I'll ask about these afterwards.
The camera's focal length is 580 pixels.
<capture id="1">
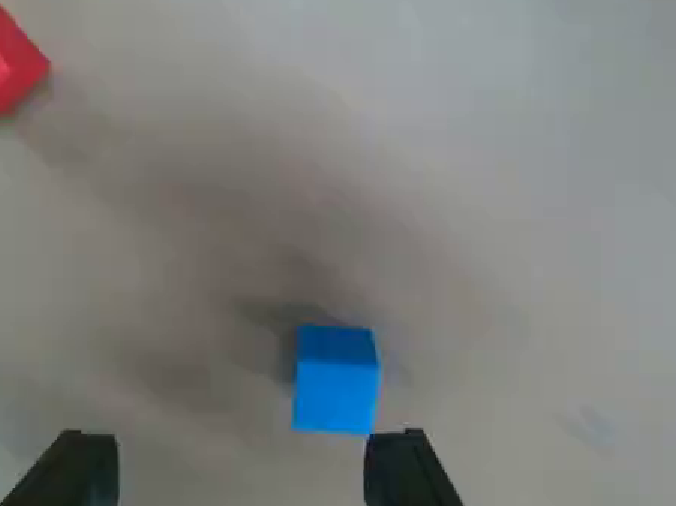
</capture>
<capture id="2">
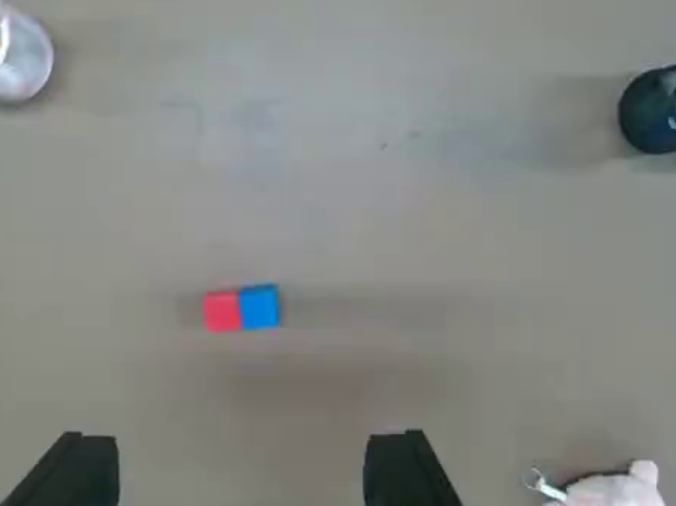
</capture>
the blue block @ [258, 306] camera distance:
56.4 cm
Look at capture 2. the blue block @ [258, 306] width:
3.8 cm
